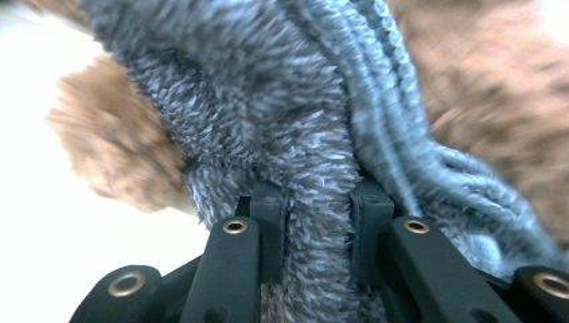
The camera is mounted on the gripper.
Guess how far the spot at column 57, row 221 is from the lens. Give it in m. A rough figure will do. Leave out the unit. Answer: 0.13
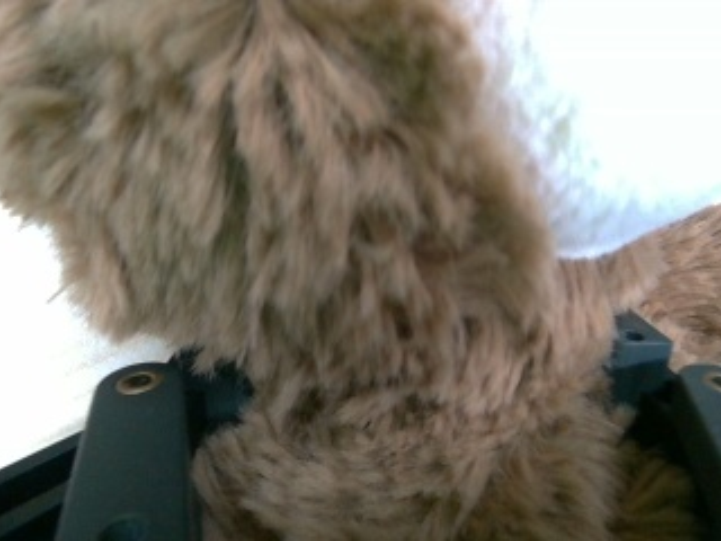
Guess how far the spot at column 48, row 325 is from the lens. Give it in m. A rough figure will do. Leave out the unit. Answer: 0.12
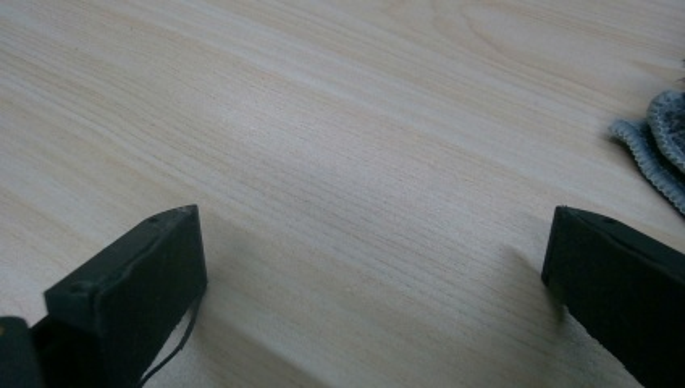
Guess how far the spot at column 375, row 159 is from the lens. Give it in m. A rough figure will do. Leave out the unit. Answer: 0.12
